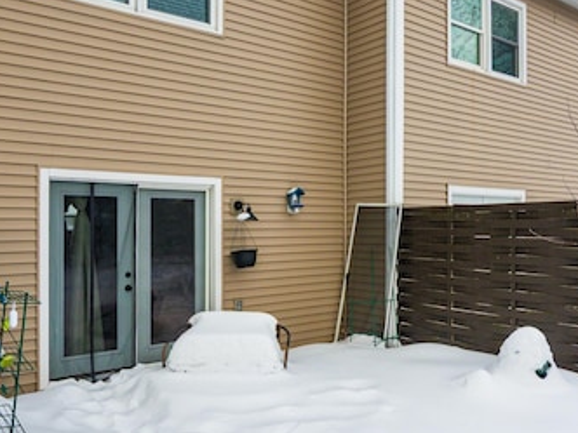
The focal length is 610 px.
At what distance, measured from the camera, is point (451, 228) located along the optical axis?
667 cm

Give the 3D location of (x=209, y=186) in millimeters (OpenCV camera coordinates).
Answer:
(-828, -307, 6429)

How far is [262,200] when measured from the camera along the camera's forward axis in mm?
6795

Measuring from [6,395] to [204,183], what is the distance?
2.68 m

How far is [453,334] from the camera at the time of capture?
259 inches

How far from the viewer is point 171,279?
6.26 metres

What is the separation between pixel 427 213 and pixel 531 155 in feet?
10.7

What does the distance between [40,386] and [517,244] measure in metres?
4.65

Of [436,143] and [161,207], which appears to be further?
[436,143]

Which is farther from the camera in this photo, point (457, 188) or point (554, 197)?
point (554, 197)

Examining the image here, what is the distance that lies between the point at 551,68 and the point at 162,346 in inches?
292

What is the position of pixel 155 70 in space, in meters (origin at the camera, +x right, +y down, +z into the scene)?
(-1.30, -1.43, 6.06)

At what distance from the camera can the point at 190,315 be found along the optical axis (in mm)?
6409

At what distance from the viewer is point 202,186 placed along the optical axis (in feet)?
21.0

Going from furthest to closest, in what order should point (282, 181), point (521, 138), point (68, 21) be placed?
point (521, 138) > point (282, 181) > point (68, 21)

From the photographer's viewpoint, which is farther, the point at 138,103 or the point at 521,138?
the point at 521,138

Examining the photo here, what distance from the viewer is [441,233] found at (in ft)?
22.2

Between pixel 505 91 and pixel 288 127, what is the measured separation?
371cm

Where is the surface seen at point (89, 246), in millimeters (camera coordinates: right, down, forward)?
(-1850, 278, 5689)

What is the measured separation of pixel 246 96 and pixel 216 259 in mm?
1816

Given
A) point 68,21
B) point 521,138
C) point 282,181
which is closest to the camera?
point 68,21

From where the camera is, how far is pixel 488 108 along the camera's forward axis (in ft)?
28.2

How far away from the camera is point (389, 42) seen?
285 inches
